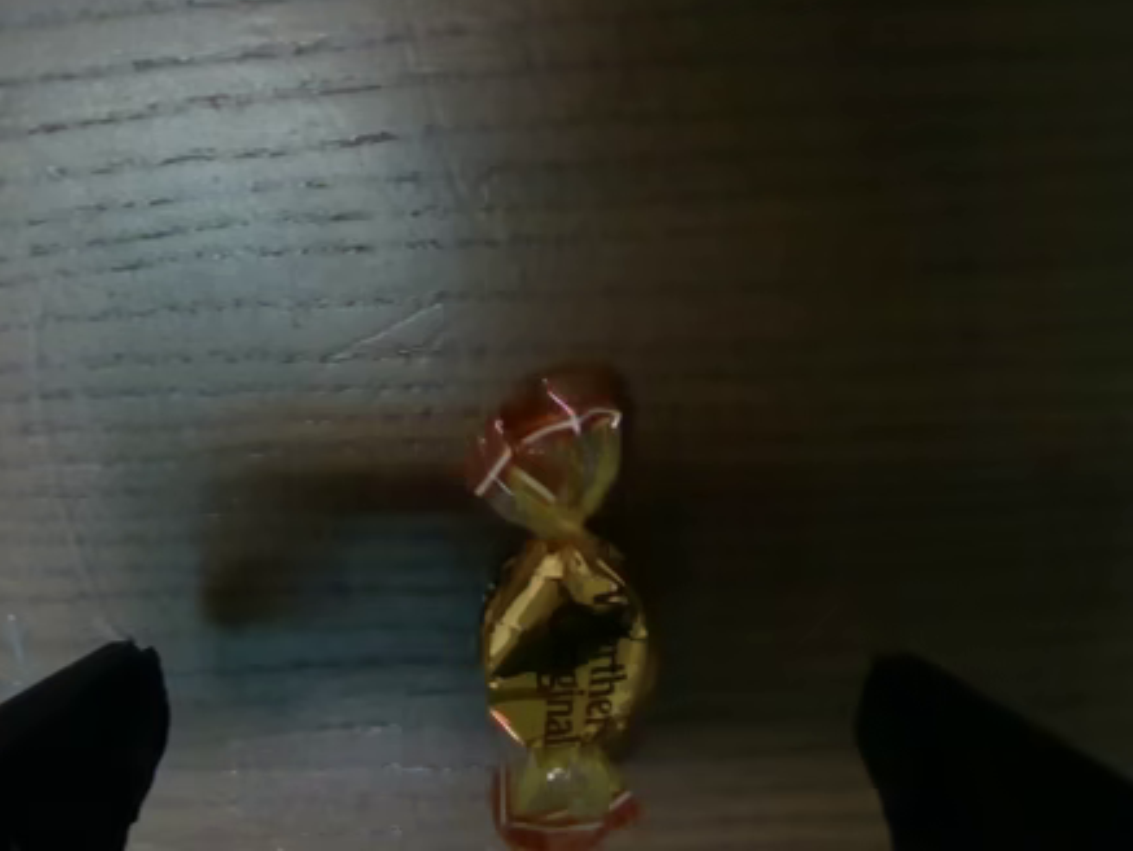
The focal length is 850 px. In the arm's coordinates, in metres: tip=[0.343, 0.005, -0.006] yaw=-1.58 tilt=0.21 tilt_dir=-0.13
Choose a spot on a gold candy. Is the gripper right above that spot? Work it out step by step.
Gold candy: at (566, 642)
Spot straight below the gripper: (524, 652)
Error right in the picture ≈ 0.004 m
Error up in the picture ≈ 0.005 m
Picture right, in the arm's axes = (cos(yaw), sin(yaw)) = (cos(-1.58), sin(-1.58)) = (-0.009, -1.000)
Picture up, in the arm's axes = (-sin(yaw), cos(yaw)) = (1.000, -0.009)
Move = error right × picture right + error up × picture up = 0.004 × (-0.009, -1.000) + 0.005 × (1.000, -0.009) = (0.005, -0.004) m
Goal = tip + move = (0.343, 0.005) + (0.005, -0.004) = (0.348, 0.001) m
Length of the move = √(0.005² + (-0.004)²) = 0.006 m
Lined up (within 0.02 m)? 0.006 < 0.02, so yes
